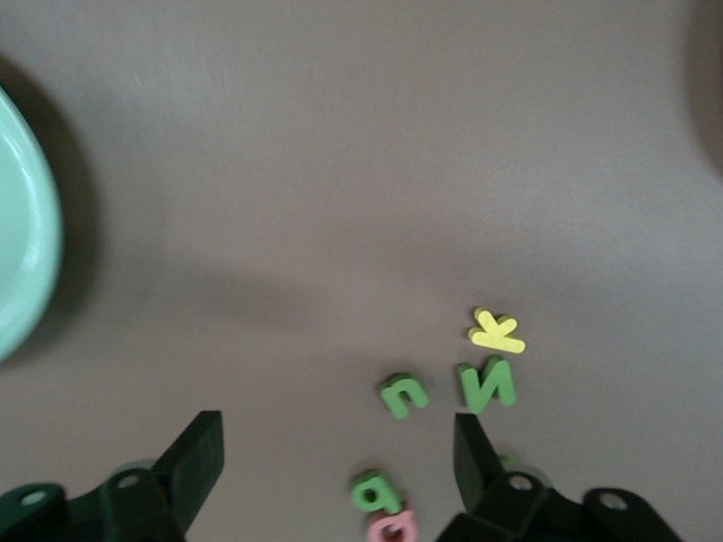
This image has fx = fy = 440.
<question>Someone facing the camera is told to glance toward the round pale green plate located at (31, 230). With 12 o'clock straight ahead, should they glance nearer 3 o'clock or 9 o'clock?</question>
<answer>3 o'clock</answer>
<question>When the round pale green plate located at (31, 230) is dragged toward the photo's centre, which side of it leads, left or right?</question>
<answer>right</answer>
